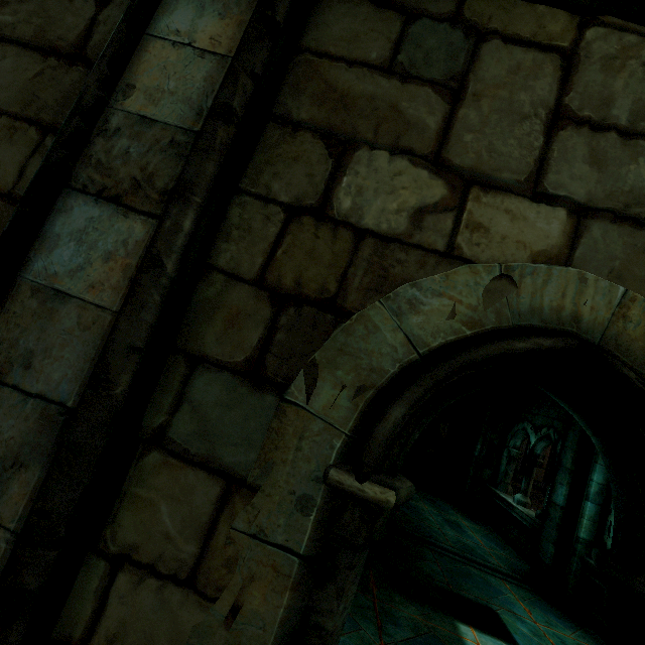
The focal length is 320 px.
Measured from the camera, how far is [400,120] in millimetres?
1131

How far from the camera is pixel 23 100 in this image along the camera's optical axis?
1.23m

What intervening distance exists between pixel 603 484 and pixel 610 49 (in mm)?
7262

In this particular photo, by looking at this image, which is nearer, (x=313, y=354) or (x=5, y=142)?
(x=313, y=354)

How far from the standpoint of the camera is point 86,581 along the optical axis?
94 centimetres

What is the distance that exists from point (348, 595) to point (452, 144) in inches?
59.0

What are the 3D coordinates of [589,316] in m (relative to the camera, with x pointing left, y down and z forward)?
(-0.82, -0.02, 0.99)

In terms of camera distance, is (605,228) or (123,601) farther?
(605,228)

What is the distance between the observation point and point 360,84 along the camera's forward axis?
116 centimetres

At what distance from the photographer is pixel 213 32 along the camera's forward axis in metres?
1.06

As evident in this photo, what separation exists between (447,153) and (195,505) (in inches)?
55.1

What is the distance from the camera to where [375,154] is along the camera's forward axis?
1.12 m

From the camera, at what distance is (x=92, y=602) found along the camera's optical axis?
3.06 ft

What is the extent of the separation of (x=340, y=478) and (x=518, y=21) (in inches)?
66.4

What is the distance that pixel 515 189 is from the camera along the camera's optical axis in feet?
3.51

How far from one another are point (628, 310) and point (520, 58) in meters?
0.94

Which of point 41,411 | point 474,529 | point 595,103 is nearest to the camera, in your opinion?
point 41,411

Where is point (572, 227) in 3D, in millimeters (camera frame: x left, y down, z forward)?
(-812, -309, 1046)

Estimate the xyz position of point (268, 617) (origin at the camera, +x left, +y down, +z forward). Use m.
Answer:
(0.15, 0.83, 0.90)

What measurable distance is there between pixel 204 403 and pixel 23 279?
0.64 meters

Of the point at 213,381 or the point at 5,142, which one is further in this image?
the point at 5,142

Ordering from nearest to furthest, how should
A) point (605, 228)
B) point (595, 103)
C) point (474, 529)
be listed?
point (605, 228)
point (595, 103)
point (474, 529)

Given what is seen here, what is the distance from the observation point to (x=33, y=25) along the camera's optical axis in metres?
1.28
